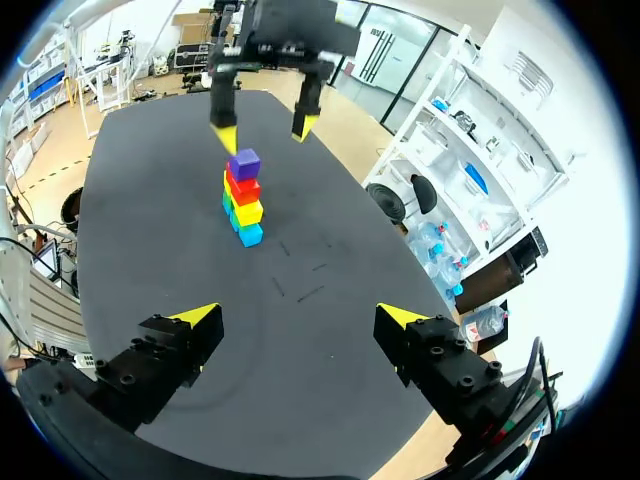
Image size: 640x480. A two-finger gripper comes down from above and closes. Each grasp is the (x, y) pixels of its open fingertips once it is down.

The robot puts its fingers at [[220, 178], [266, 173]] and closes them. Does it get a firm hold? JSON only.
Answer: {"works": true}

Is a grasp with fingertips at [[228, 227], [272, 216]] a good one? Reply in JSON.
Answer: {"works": false, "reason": "misses"}

